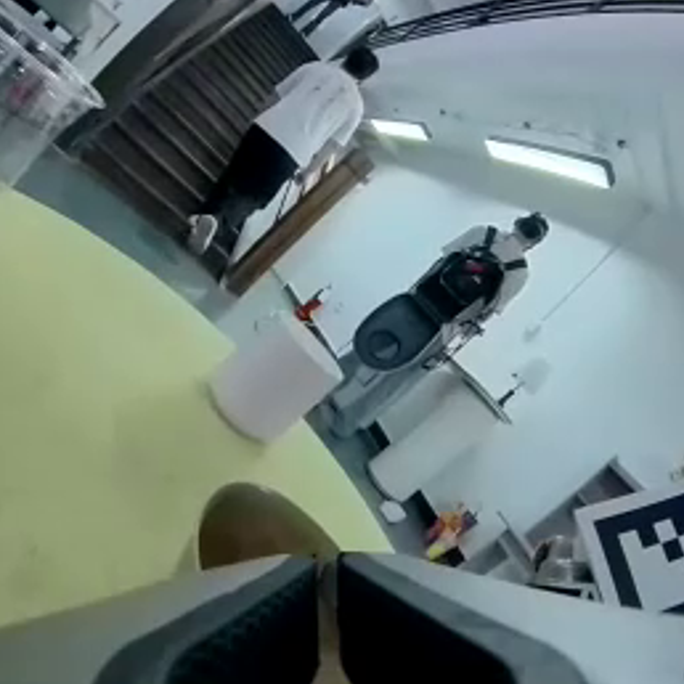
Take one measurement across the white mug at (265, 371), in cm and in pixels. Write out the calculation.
Physical size: about 8.2 cm
Edges: (236, 342), (305, 411)
Size in pixels = sqrt((305 - 236)^2 + (411 - 342)^2) = 98 px
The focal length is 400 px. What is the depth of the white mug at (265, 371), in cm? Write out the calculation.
Distance from the camera = focal length * physical size / size in pixels = 400 * 8.2 / 98 = 33.5 cm
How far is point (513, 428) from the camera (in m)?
2.097
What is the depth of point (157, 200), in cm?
226.7
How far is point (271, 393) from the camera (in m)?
0.322
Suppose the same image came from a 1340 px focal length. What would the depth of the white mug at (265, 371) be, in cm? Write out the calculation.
Distance from the camera = focal length * physical size / size in pixels = 1340 * 8.2 / 98 = 112.1 cm
